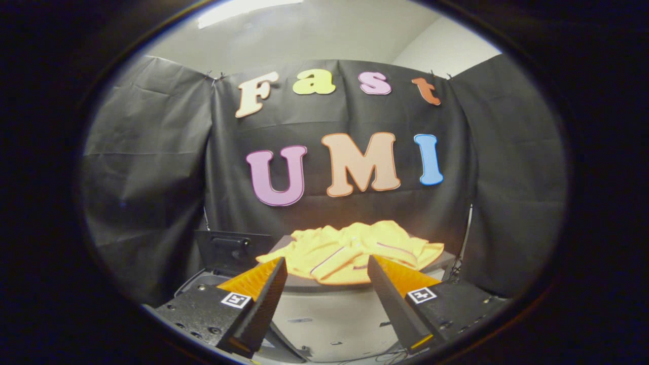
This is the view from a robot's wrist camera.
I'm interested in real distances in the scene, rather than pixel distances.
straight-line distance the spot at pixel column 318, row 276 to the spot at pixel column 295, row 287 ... 4.8 centimeters
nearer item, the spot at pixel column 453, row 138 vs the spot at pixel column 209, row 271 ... the spot at pixel column 209, row 271
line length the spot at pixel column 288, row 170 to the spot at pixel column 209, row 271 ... 64.2 centimeters
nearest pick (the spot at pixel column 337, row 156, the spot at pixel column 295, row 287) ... the spot at pixel column 295, row 287
